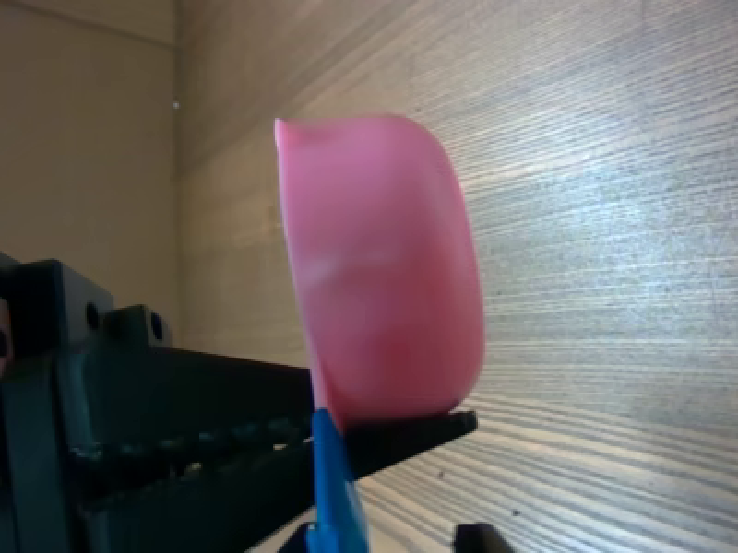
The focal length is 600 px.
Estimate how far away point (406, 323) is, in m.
0.11
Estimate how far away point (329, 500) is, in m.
0.09
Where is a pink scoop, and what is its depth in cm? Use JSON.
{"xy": [375, 212], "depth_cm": 10.9}
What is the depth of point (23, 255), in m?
0.65
